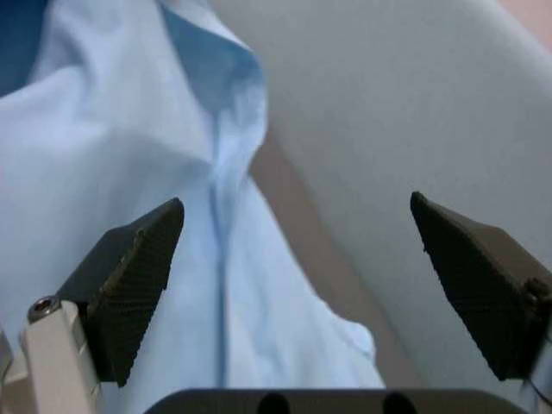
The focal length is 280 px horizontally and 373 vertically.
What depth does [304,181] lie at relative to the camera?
52.7 cm

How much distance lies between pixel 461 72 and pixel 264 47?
358 millimetres

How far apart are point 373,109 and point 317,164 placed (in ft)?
0.391

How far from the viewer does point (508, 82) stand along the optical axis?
389 mm

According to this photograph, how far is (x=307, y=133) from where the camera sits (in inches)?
20.94

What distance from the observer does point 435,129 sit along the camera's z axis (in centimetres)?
43.0

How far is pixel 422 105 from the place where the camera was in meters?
0.438

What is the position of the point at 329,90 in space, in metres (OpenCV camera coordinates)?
(0.104, -0.163, 0.513)

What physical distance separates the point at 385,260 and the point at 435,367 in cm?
14.1

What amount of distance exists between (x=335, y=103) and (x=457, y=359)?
364mm

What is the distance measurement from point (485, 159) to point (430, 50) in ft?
0.489

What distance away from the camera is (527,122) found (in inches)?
14.91

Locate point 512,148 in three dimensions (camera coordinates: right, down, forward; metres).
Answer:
(0.334, -0.063, 0.385)

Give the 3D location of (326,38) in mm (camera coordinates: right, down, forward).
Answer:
(99, -239, 519)

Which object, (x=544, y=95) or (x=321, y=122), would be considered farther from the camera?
(x=321, y=122)

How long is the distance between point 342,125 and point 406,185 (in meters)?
0.133

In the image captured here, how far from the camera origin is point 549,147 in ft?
1.209

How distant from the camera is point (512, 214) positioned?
1.263ft

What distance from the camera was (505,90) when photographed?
1.279ft
